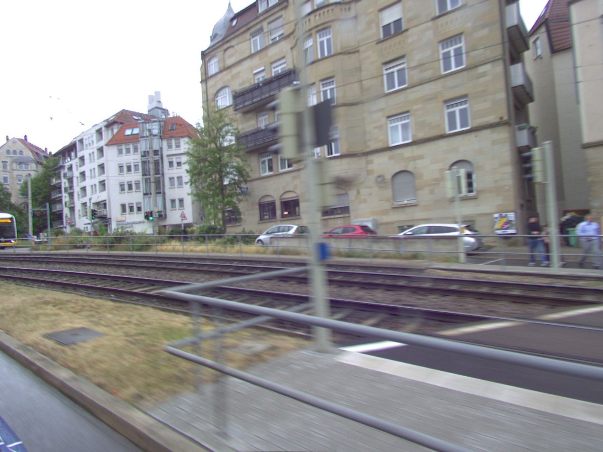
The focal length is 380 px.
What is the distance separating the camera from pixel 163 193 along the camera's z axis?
5494cm

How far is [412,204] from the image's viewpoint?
899 inches

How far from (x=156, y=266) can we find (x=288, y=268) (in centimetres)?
666

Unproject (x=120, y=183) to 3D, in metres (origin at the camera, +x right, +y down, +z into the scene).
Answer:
(-27.49, -6.25, 55.79)

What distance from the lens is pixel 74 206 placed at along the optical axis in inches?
2770

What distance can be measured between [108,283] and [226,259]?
486cm

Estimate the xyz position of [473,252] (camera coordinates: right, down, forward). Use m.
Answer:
(4.75, 0.72, 10.68)

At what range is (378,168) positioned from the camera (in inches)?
954

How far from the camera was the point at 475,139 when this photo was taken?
20.6 m

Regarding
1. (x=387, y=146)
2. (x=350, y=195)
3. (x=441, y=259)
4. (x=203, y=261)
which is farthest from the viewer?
(x=350, y=195)

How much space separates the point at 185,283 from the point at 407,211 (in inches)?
622

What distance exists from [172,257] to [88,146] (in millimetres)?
58582

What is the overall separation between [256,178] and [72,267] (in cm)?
1702

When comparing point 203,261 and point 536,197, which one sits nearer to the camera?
point 203,261

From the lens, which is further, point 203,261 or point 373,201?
point 373,201

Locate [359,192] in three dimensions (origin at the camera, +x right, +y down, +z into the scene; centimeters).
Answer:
(382, -213, 2501)

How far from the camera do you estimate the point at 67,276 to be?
1312 cm

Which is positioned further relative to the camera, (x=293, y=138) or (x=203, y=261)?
(x=203, y=261)

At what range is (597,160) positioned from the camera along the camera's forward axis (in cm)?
1768

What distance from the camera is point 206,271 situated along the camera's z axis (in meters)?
14.0

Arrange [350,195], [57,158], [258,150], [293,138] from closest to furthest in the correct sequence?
1. [293,138]
2. [350,195]
3. [258,150]
4. [57,158]

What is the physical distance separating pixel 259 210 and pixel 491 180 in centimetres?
1725

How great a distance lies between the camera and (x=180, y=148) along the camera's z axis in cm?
5489
